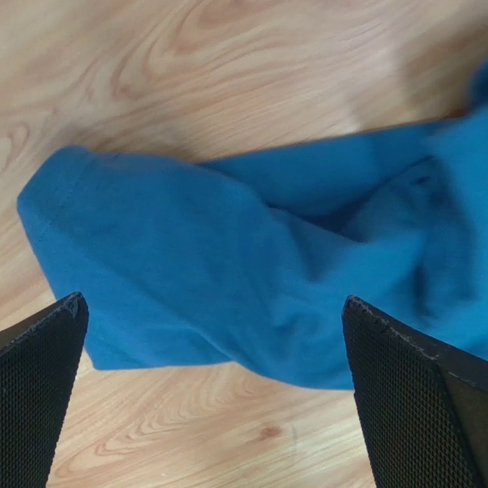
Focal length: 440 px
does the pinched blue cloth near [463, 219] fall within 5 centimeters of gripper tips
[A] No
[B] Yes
[A] No

